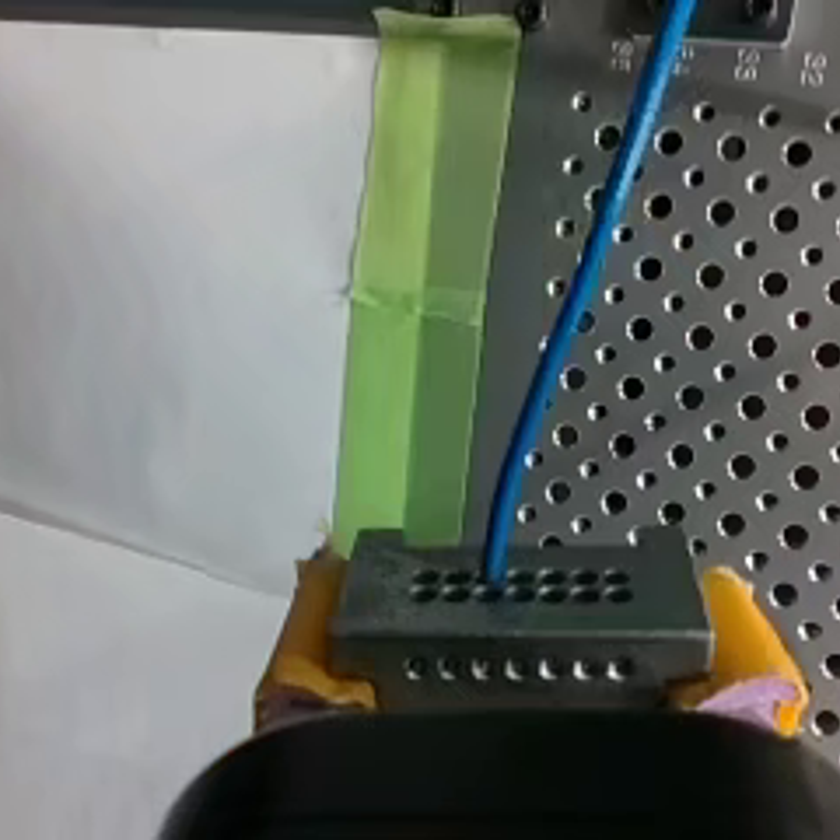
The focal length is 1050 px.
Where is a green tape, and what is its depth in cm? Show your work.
Position in the image: (446, 68)
Opposite edges: (353, 278), (485, 291)
Size in pixels = √((485 − 353)² + (291 − 278)²) = 133 px
Physical size ≈ 4.9 cm
Depth = focal length × physical size ÷ size in pixels = 1050 × 4.9 ÷ 133 = 38.7 cm
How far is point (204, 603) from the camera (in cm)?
42.0
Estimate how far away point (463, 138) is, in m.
0.358
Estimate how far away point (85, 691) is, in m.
0.451
